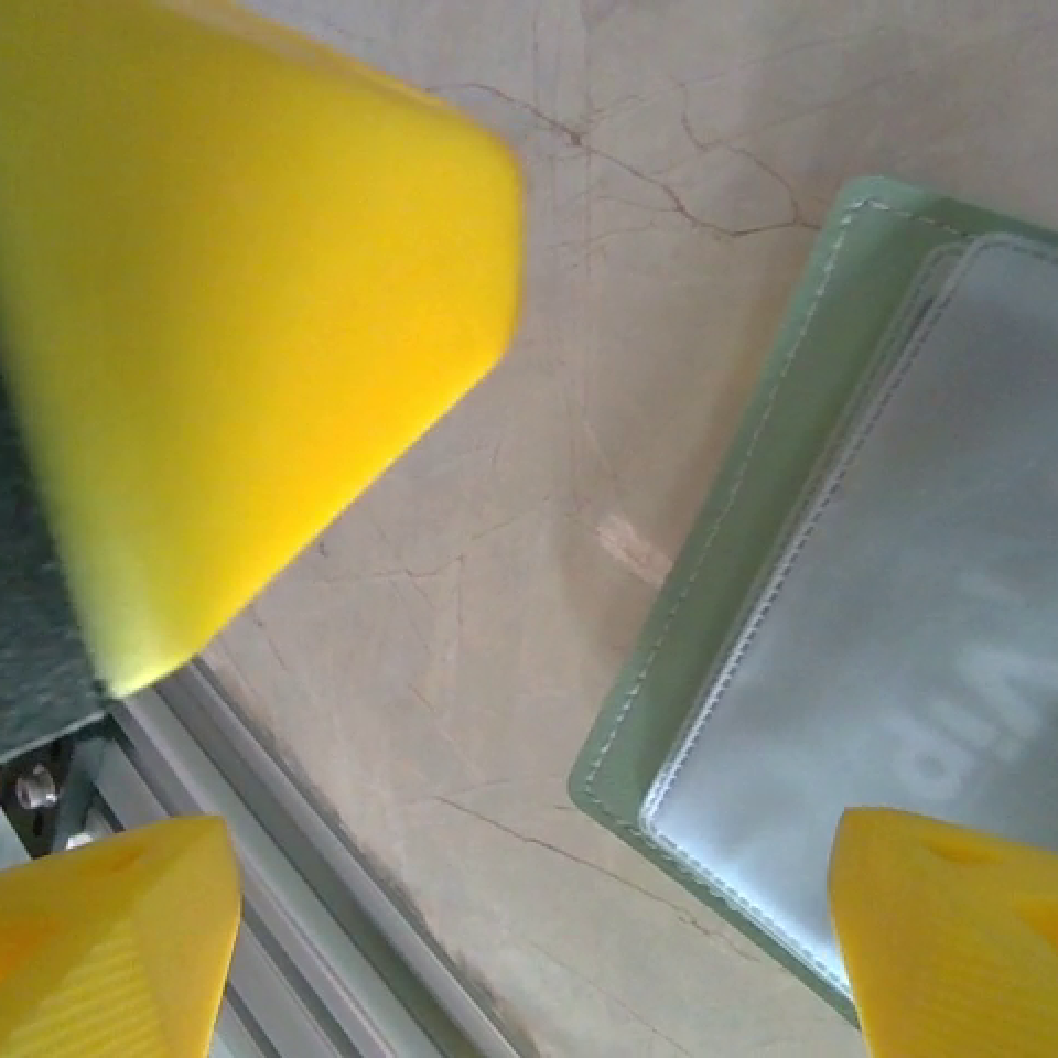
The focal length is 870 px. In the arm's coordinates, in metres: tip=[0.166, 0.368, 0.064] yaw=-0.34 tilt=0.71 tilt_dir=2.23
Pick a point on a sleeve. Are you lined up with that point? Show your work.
Sleeve: at (990, 686)
Going straight down, the gripper lands at: (713, 737)
Offset right in the image: about 0.037 m
Offset up in the image: about 0.014 m
Image right, in the arm's axes = (cos(yaw), sin(yaw)) = (cos(-0.34), sin(-0.34)) = (0.943, -0.333)
Image up, in the arm's axes = (-sin(yaw), cos(yaw)) = (0.333, 0.943)
Move = offset right * image right + offset up * image up = 0.037 * (0.943, -0.333) + 0.014 * (0.333, 0.943) = (0.040, 0.001) m
Goal = tip + move = (0.166, 0.368) + (0.040, 0.001) = (0.206, 0.369) m
Length of the move = sqrt(0.040^2 + 0.001^2) = 0.040 m
Lined up (within 0.02 m)? 0.040 >= 0.02, so no
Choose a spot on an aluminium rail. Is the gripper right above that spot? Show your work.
Aluminium rail: at (298, 884)
Going straight down, the gripper lands at: (713, 737)
Offset right in the image: about -0.111 m
Offset up in the image: about -0.061 m
Image right, in the arm's axes = (cos(yaw), sin(yaw)) = (cos(-0.34), sin(-0.34)) = (0.943, -0.333)
Image up, in the arm's axes = (-sin(yaw), cos(yaw)) = (0.333, 0.943)
Move = offset right * image right + offset up * image up = -0.111 * (0.943, -0.333) + (-0.061) * (0.333, 0.943) = (-0.125, -0.021) m
Goal = tip + move = (0.166, 0.368) + (-0.125, -0.021) = (0.041, 0.347) m
Length of the move = sqrt((-0.125)^2 + (-0.021)^2) = 0.127 m
Lined up (within 0.02 m)? 0.127 >= 0.02, so no
